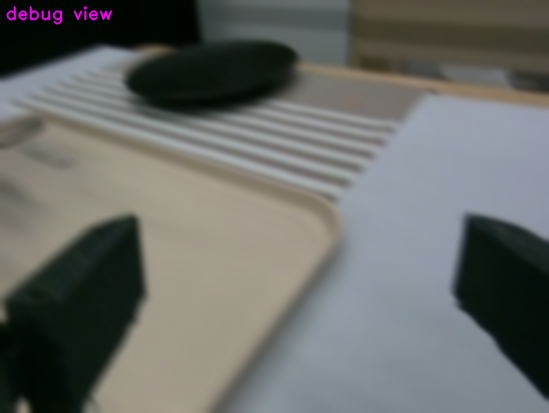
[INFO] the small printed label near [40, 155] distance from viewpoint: 0.339 m
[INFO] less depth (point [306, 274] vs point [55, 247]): point [306, 274]
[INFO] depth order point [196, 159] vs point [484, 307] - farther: point [196, 159]
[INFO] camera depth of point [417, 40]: 1.347 m
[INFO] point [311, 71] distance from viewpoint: 0.464 m
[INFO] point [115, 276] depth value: 0.079 m
